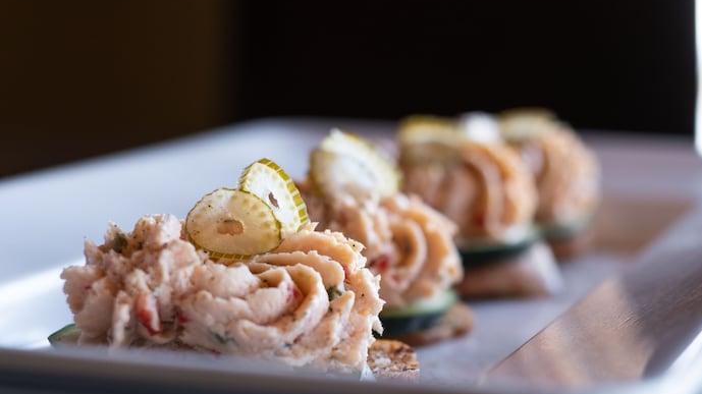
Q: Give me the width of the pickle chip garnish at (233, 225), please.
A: 1.8cm wide.
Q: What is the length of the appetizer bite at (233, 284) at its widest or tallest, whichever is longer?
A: I'd put the appetizer bite at (233, 284) at 6.0cm.
